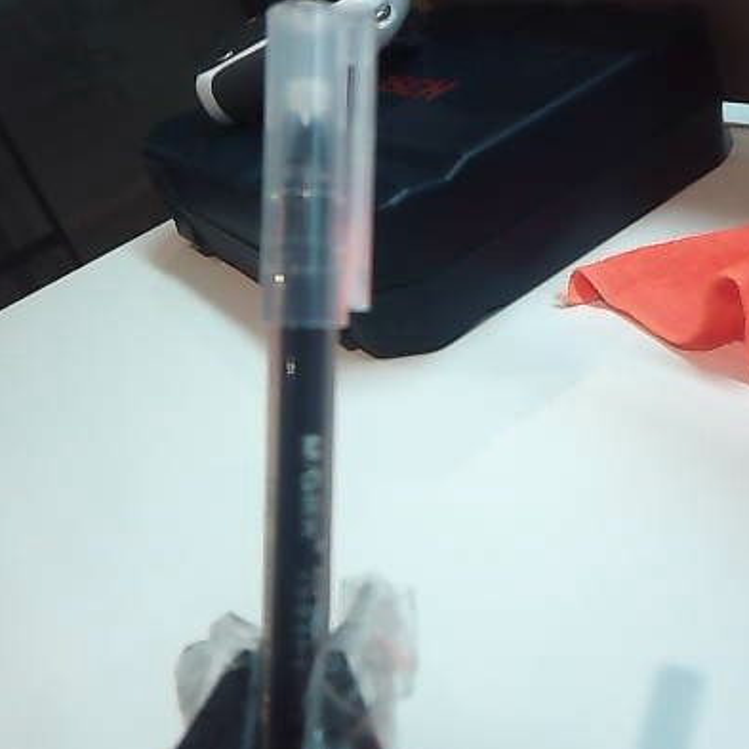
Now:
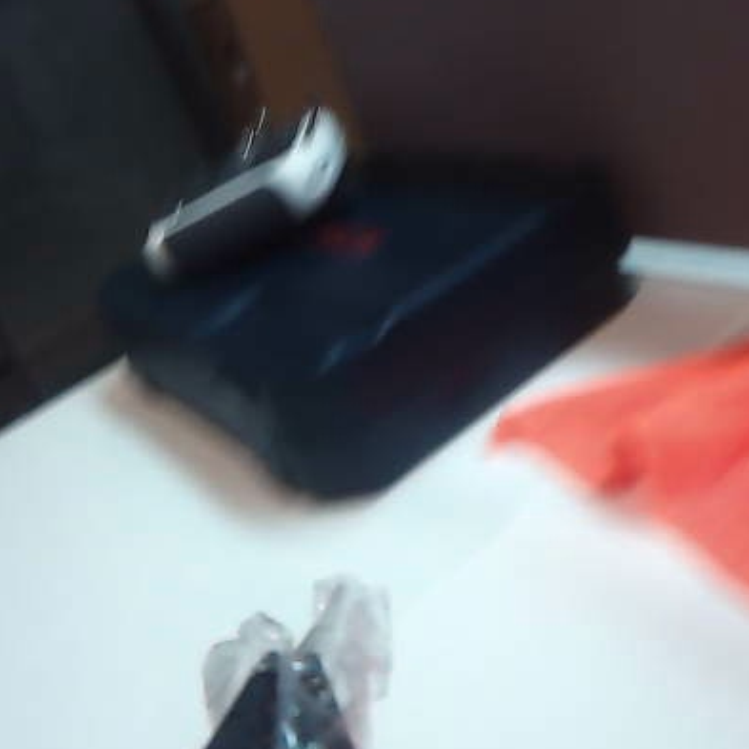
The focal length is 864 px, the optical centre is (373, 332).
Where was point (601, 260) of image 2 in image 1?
[697, 109]
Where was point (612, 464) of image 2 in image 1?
[702, 317]
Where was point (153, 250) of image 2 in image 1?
[199, 90]
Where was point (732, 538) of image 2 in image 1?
out of view
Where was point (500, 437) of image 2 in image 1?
[573, 292]
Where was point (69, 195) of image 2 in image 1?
[113, 71]
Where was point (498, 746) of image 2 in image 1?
[569, 600]
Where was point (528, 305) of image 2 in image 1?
[611, 154]
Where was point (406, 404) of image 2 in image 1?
[472, 255]
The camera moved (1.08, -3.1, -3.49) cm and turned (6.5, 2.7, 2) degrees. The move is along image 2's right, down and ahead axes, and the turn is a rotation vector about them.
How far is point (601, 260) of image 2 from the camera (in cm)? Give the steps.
Same point in image 1: (697, 109)
Lens distortion: small
Without the rotation = (697, 109) rotated by (-6.5, -2.7, -2) degrees = (639, 204)
Parallax in y = 204 - 260 = -56 px
Pixels from centre = 204 - 332 = -128 px
Depth = (focal length * move down - pixels from centre * move ahead) / parallax = (864 * (-3.1) - (-128) * (-3.49)) / (-56) = (-2678.4 - 446.72) / (-56) = -3125.12 / (-56) = 55.8 cm
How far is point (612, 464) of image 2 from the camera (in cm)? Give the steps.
Same point in image 1: (702, 317)
Lens distortion: small
Without the rotation = (702, 317) rotated by (-6.5, -2.7, -2) degrees = (658, 404)
Parallax in y = 404 - 464 = -60 px
Pixels from centre = 404 - 332 = 72 px
Depth = (focal length * move down - pixels from centre * move ahead) / parallax = (864 * (-3.1) - 72 * (-3.49)) / (-60) = (-2678.4 - (-251.28)) / (-60) = -2427.12 / (-60) = 40.5 cm
